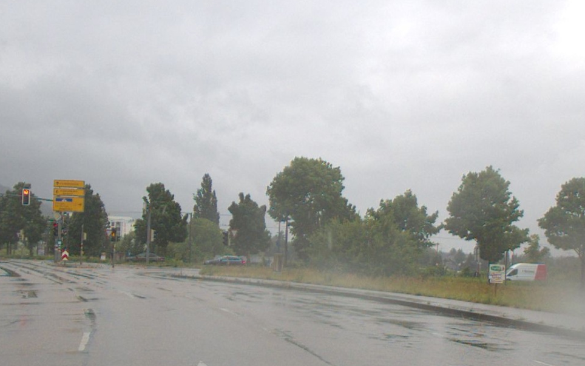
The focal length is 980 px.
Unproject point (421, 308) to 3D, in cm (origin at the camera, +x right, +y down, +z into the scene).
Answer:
(389, 360, 2945)

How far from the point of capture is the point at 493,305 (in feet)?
97.0

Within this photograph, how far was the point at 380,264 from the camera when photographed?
240ft

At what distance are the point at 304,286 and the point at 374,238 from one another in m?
26.6

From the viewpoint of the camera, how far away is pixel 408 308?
30.4 meters

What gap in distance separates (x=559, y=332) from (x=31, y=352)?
11.8 meters

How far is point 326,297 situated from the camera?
38100 mm

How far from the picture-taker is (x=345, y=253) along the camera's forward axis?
7185 cm

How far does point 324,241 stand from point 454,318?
46.0 meters

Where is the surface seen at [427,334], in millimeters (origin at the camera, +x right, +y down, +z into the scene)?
(2820, 3021, 20387)

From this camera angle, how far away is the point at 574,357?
643 inches

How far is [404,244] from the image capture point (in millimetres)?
74400

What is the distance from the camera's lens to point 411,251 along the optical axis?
7412cm

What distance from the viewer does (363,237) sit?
71995mm

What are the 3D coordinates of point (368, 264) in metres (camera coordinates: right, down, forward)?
(5.55, 5.67, 71.60)
